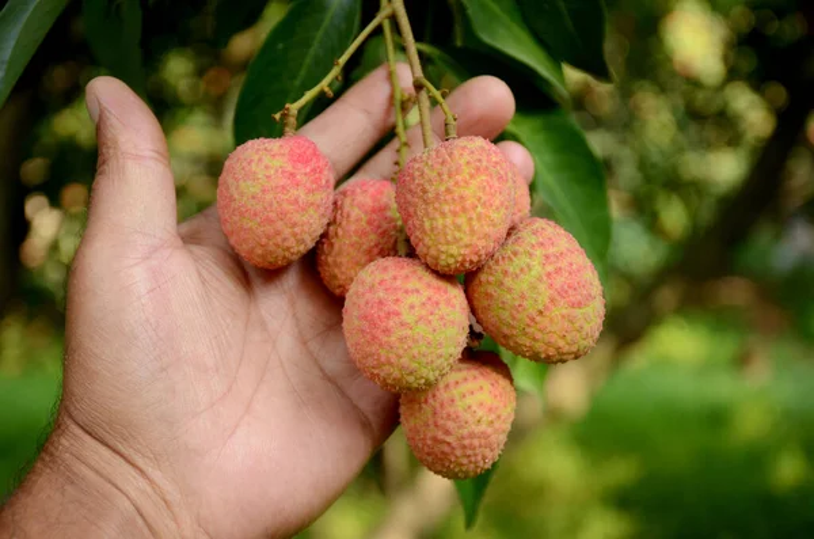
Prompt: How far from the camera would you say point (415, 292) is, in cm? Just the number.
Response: 33.7

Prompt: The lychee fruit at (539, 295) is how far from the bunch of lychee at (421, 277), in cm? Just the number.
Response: 3.2

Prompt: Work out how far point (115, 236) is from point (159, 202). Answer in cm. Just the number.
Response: 1.8

